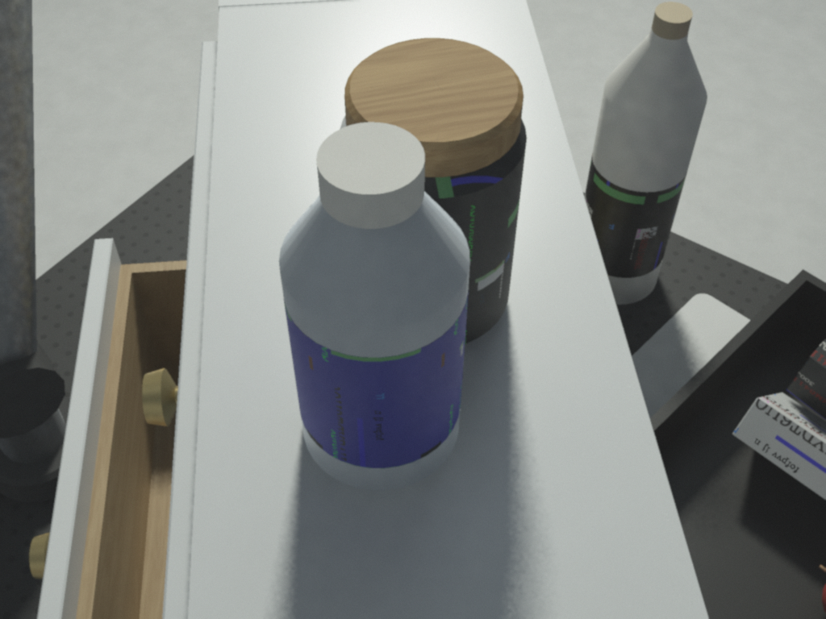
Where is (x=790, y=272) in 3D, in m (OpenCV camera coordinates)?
(0.818, -0.080, 2.189)

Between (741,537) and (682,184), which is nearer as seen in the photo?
(741,537)

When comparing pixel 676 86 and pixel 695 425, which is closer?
pixel 676 86

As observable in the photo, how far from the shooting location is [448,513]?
1.160 feet

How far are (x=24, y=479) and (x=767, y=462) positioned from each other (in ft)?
2.109

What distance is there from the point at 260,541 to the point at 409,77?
166mm

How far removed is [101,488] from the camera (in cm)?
57.5

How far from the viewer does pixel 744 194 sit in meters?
2.348

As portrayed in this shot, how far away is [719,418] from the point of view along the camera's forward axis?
925mm

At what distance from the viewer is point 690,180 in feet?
7.802

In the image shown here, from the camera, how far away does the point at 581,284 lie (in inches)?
16.66

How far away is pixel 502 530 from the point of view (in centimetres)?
34.9

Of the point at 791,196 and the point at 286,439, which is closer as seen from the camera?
the point at 286,439

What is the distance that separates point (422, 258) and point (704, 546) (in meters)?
0.640

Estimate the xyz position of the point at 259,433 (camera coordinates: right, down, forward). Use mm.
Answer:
(-57, 46, 375)

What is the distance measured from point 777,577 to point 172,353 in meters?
0.517

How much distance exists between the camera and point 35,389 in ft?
2.577
